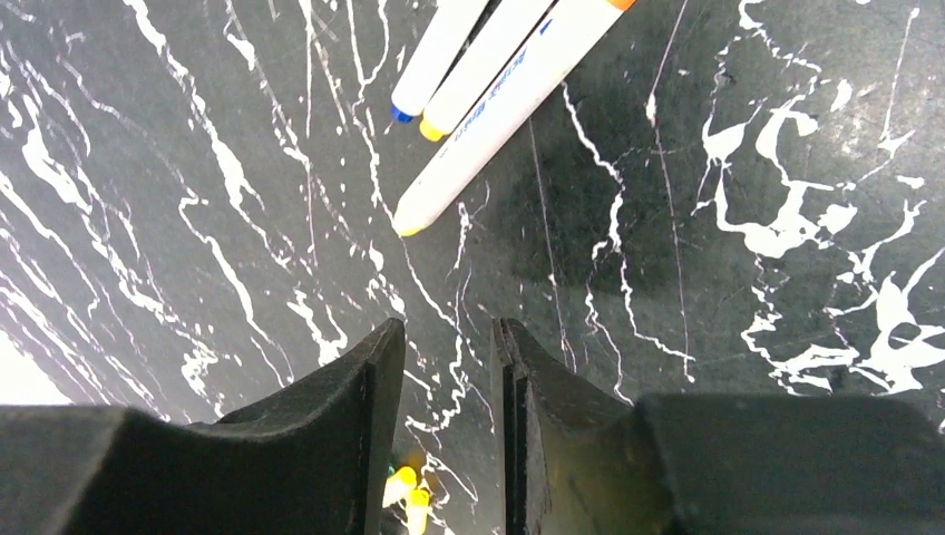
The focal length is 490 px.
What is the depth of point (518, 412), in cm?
9.5
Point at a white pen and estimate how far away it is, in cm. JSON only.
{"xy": [578, 21], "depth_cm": 10.8}
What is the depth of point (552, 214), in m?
0.149
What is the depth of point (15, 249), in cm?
31.0
